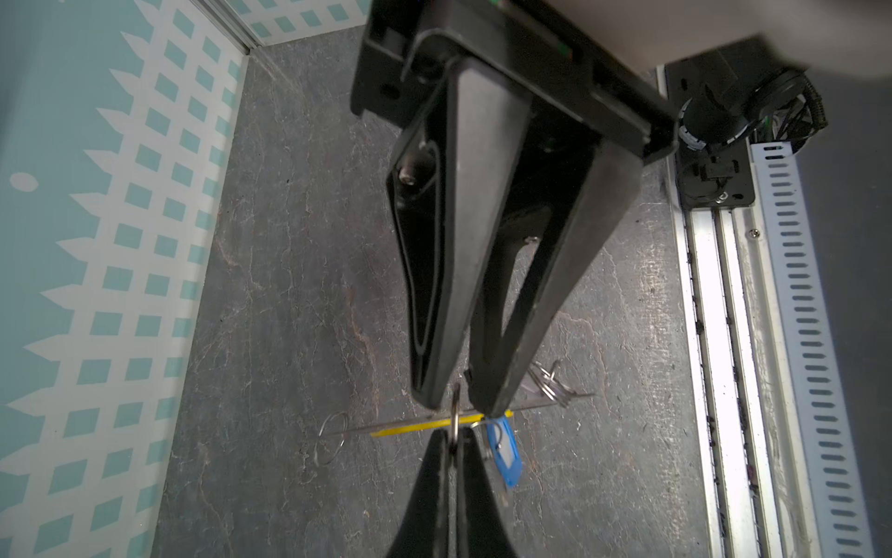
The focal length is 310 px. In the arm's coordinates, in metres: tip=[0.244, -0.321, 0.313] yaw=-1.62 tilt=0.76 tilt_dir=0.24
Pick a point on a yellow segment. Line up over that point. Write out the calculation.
Yellow segment: at (419, 427)
Spot straight below the gripper: (512, 379)
Gap right in the image ≈ -0.118 m
Gap up in the image ≈ -0.054 m
Image right, in the arm's axes = (cos(yaw), sin(yaw)) = (cos(-1.62), sin(-1.62)) = (-0.049, -0.999)
Image up, in the arm's axes = (-sin(yaw), cos(yaw)) = (0.999, -0.049)
Move = gap right × image right + gap up × image up = -0.118 × (-0.049, -0.999) + (-0.054) × (0.999, -0.049) = (-0.048, 0.121) m
Target = tip + move = (0.244, -0.321) + (-0.048, 0.121) = (0.196, -0.200) m
Distance to move = √((-0.048)² + 0.121²) = 0.130 m
Lined up before the move (within 0.02 m)? 0.130 ≥ 0.02, so no
